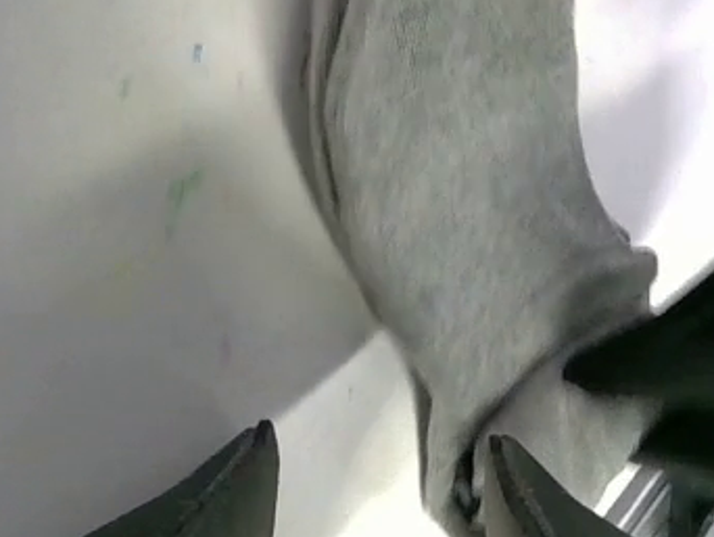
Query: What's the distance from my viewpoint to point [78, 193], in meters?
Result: Point [78, 193] appears at a camera distance of 0.117 meters.
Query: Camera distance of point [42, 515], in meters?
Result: Point [42, 515] has a depth from the camera of 0.125 meters.
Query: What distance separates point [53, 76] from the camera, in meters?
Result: The estimated depth of point [53, 76] from the camera is 0.111 meters.
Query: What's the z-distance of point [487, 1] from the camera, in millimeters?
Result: The camera sees point [487, 1] at a depth of 167 millimeters.
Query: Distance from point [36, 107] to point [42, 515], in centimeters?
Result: Measured in 3D, the distance from point [42, 515] to point [36, 107] is 6.1 centimeters.
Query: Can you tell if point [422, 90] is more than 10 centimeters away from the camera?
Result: yep
